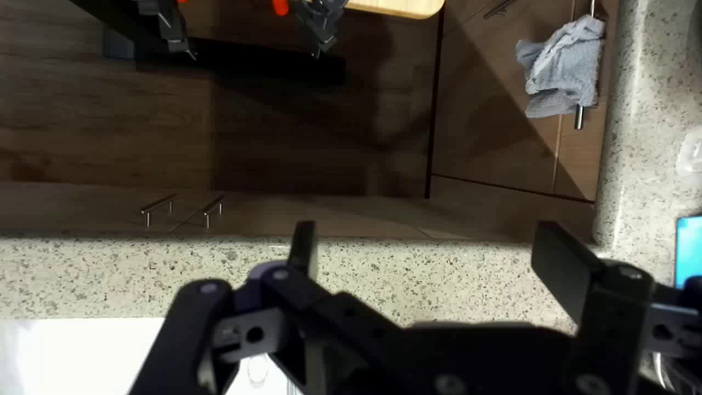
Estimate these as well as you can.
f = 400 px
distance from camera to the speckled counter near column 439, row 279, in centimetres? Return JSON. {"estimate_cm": 51.6}
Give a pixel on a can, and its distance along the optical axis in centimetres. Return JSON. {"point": null, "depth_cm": null}
